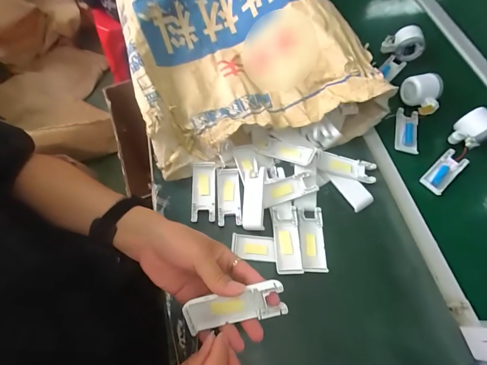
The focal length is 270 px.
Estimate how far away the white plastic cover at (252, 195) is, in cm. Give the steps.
Edges: (261, 167), (259, 230)
Physical size ≈ 10.5 cm
Size in pixels = √((261 − 259)² + (230 − 167)²) = 63 px
Distance = focal length × physical size ÷ size in pixels = 270 × 10.5 ÷ 63 = 45.0 cm
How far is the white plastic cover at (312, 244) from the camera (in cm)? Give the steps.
Edges: (308, 210), (315, 273)
Physical size ≈ 10.1 cm
Size in pixels = √((315 − 308)² + (273 − 210)²) = 63 px
Distance = focal length × physical size ÷ size in pixels = 270 × 10.1 ÷ 63 = 43.3 cm
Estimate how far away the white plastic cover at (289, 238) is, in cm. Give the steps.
Edges: (282, 204), (290, 274)
Physical size ≈ 11.0 cm
Size in pixels = √((290 − 282)² + (274 − 204)²) = 70 px
Distance = focal length × physical size ÷ size in pixels = 270 × 11.0 ÷ 70 = 42.4 cm
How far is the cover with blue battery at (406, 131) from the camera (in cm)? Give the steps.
Edges: (402, 107), (402, 152)
Physical size ≈ 8.8 cm
Size in pixels = 152 − 107 = 45 px
Distance = focal length × physical size ÷ size in pixels = 270 × 8.8 ÷ 45 = 52.8 cm
